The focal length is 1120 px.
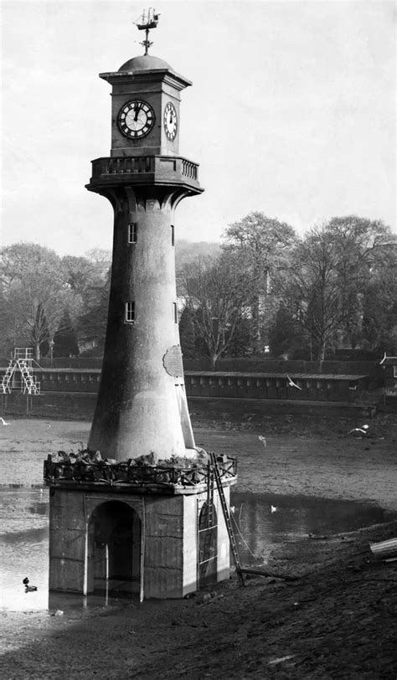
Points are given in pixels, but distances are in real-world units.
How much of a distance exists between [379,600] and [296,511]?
29.0 meters

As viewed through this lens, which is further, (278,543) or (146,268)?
(278,543)

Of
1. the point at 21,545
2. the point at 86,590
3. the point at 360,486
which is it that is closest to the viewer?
the point at 86,590

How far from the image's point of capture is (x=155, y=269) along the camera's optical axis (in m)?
40.0

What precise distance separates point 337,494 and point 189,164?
97.6 feet

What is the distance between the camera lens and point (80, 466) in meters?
37.5

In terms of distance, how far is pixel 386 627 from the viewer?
2686 centimetres

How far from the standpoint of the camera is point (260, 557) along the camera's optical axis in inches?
1741

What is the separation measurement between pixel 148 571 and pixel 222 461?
4.97 meters

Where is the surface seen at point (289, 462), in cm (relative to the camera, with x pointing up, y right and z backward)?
(-859, 636, -7838)

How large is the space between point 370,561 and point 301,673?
10.9m

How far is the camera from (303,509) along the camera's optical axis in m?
58.9

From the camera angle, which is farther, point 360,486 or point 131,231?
point 360,486

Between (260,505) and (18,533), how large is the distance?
15050 mm

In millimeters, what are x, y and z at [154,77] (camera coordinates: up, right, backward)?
(9139, -1530, -38969)

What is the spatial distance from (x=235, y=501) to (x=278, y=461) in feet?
62.0

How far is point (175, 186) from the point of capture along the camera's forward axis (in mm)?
39156

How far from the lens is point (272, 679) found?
82.3 feet

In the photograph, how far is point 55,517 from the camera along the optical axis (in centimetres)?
3794

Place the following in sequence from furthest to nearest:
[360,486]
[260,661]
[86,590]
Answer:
[360,486] → [86,590] → [260,661]

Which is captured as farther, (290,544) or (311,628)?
(290,544)

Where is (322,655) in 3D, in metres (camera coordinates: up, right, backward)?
(-7.32, 2.89, -26.00)

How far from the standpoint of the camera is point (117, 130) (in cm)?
3966
